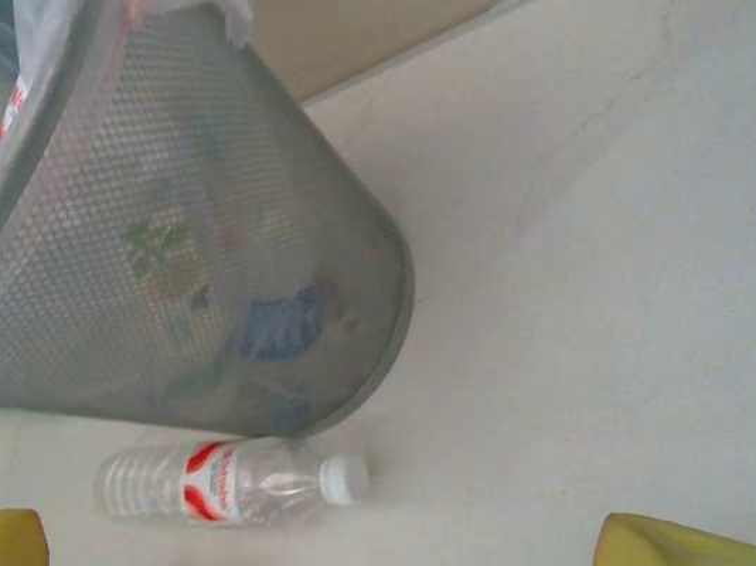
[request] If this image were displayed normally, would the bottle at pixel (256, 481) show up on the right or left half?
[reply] left
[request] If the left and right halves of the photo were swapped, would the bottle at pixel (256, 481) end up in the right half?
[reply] yes
